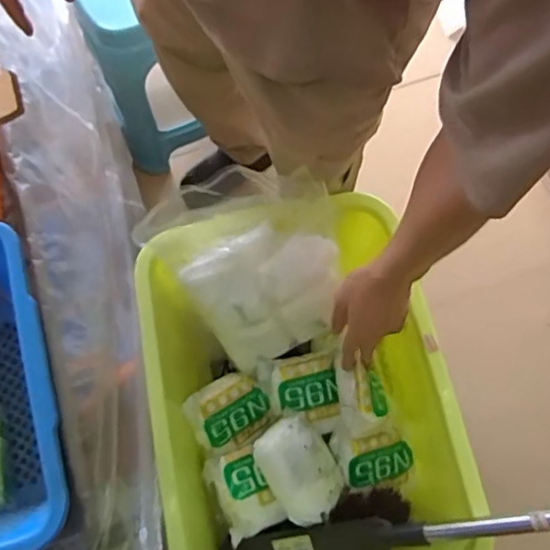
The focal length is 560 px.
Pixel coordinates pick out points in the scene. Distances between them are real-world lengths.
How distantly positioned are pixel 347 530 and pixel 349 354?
0.745 ft

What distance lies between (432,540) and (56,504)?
0.453 metres

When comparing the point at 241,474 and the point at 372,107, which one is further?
the point at 241,474

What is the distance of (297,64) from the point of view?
569 mm

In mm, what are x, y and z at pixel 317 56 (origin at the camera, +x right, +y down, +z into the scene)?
(42, -220, 549)

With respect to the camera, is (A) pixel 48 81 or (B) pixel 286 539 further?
(A) pixel 48 81

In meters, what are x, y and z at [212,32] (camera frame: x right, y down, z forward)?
(-0.068, -0.262, 0.591)

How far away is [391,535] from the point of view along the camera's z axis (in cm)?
72.6

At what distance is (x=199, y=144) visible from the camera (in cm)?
138.6

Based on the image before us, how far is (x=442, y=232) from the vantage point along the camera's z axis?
1.736 feet

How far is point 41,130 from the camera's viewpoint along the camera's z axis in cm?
78.7

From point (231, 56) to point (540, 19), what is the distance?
413 millimetres

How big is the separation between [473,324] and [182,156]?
0.876m

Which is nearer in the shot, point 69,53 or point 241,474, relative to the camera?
point 241,474

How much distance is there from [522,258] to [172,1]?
45.77 inches

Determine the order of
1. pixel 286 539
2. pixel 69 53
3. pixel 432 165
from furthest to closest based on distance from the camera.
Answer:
pixel 69 53 > pixel 286 539 > pixel 432 165

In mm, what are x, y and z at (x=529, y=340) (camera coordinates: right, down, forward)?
(648, 167, 1428)

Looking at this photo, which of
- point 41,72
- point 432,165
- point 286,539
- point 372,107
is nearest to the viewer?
point 432,165

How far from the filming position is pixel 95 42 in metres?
1.223

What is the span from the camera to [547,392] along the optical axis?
1.399 meters

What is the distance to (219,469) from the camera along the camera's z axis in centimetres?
80.8

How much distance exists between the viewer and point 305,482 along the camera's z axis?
743 mm
